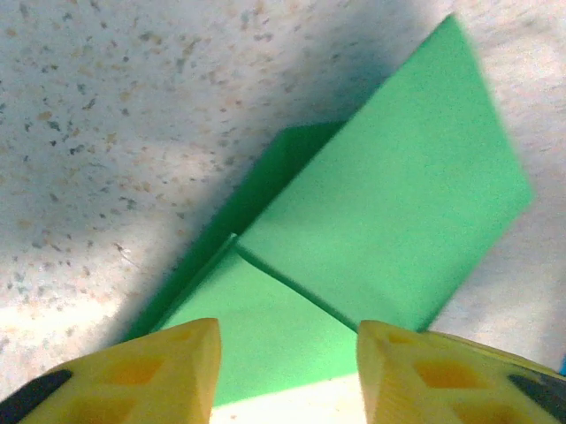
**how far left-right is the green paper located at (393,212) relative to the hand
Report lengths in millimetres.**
right by 40 millimetres

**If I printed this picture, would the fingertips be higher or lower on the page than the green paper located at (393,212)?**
lower

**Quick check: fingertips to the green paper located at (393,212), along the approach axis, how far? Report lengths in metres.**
0.051 metres

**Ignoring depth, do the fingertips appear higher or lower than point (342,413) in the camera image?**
higher

